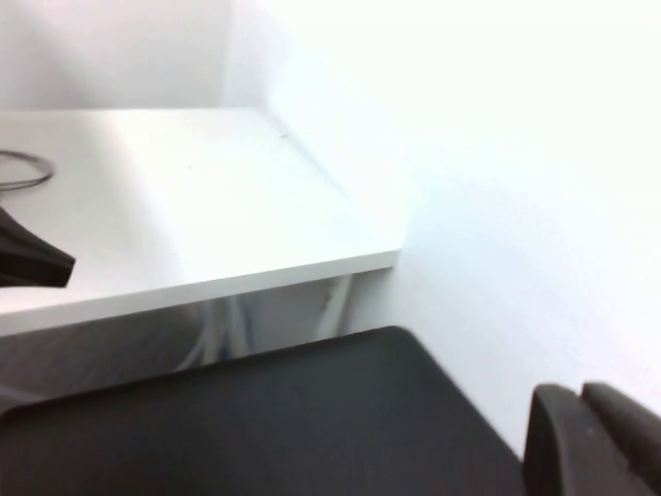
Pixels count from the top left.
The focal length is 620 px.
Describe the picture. A tilted, slightly blurry view shows a dark flat surface with a rounded corner in front of a white table against a white wall, with dark gripper parts at the left and right edges.
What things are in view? A white tabletop, a dark flat surface with a rounded corner, white walls, a dark cable, and dark gripper parts at the edges are in view.
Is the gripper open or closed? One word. Open
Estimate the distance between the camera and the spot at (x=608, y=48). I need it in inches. around 24.7 in
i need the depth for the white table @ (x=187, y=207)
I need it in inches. around 40.0 in
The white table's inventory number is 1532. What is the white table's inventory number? The white table's inventory number is 1532.
